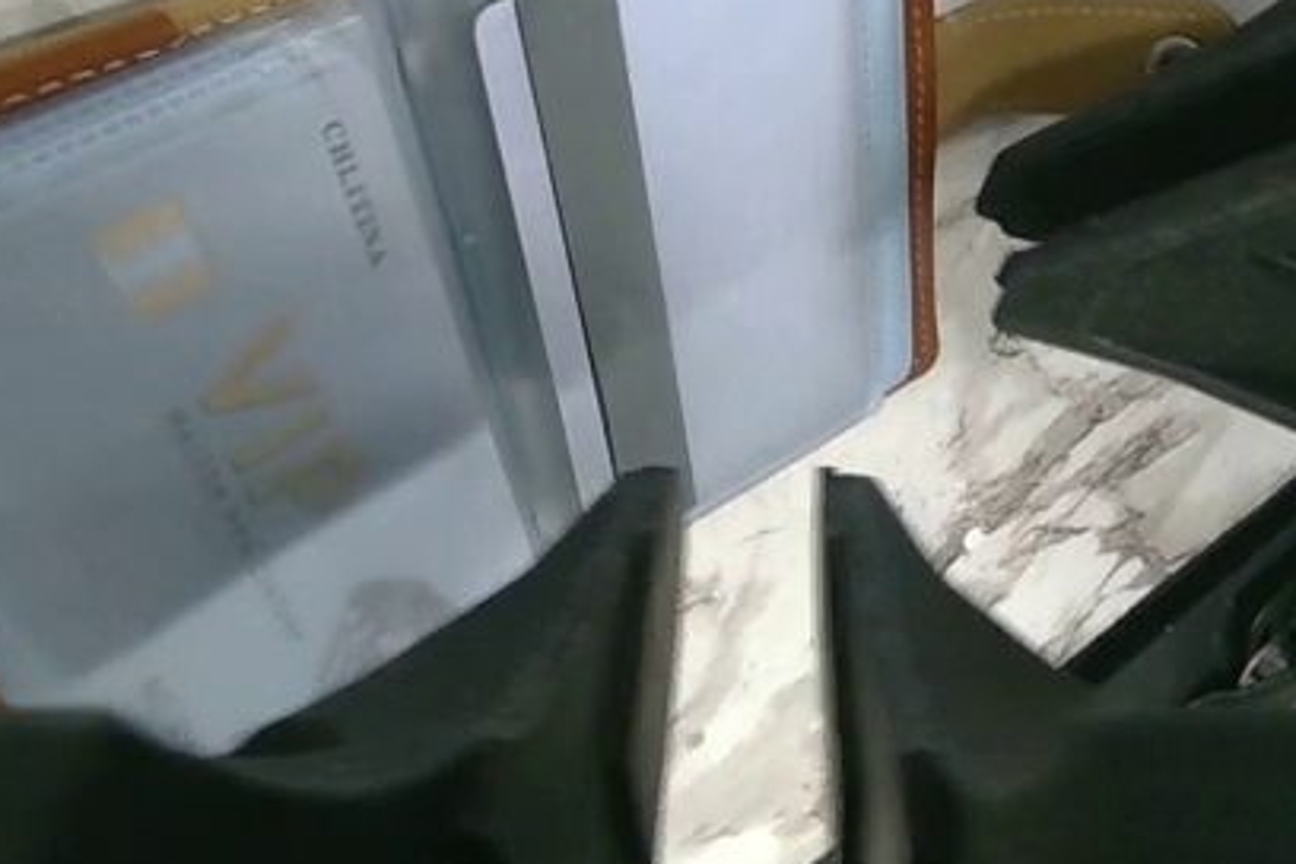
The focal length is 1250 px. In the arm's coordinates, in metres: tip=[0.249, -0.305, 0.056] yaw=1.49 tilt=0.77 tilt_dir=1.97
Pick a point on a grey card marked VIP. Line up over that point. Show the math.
Grey card marked VIP: at (192, 392)
Spot straight below the gripper: (601, 387)
Gap right in the picture ≈ -0.050 m
Gap up in the picture ≈ 0.021 m
Picture right, in the arm's axes = (cos(yaw), sin(yaw)) = (cos(1.49), sin(1.49)) = (0.081, 0.997)
Picture up, in the arm's axes = (-sin(yaw), cos(yaw)) = (-0.997, 0.081)
Move = gap right × picture right + gap up × picture up = -0.050 × (0.081, 0.997) + 0.021 × (-0.997, 0.081) = (-0.025, -0.048) m
New position = tip + move = (0.249, -0.305) + (-0.025, -0.048) = (0.224, -0.353) m
Distance to move = √((-0.025)² + (-0.048)²) = 0.054 m
Lined up before the move (within 0.02 m)? 0.054 ≥ 0.02, so no
